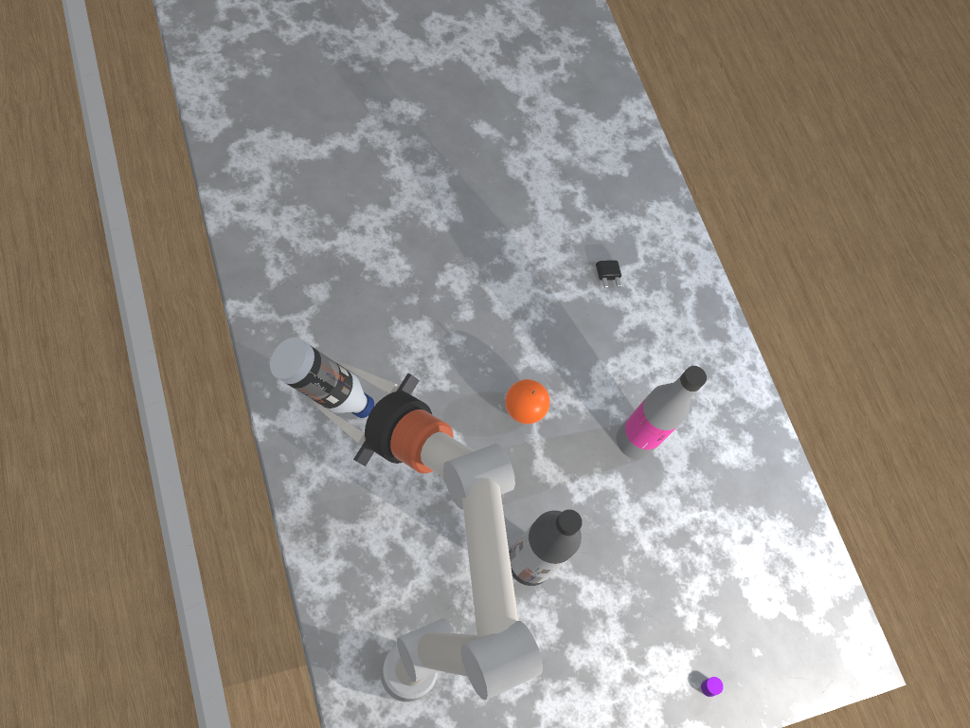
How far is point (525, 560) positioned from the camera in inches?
54.19

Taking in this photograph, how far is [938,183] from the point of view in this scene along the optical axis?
3.191 m

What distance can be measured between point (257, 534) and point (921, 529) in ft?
5.383

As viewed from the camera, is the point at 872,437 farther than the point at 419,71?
Yes

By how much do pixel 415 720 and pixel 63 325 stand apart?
146.2 cm

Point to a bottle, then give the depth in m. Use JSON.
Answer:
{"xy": [659, 414], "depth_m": 1.436}

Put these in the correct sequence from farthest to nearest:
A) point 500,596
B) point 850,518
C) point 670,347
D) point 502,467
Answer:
1. point 850,518
2. point 670,347
3. point 502,467
4. point 500,596

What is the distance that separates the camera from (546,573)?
138.5cm

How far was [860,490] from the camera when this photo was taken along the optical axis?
2655mm

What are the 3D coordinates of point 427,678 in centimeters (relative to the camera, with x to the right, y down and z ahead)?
(-7.2, 39.7, 132.2)

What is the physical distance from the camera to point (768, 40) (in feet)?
10.825

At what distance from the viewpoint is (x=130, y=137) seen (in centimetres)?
262.8

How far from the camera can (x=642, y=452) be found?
1.538 m

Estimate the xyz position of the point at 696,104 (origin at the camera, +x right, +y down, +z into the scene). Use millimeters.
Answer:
(629, -770, 3110)

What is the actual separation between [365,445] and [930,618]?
1898 millimetres

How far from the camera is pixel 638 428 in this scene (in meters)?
1.492

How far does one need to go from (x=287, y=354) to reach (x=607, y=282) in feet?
2.110
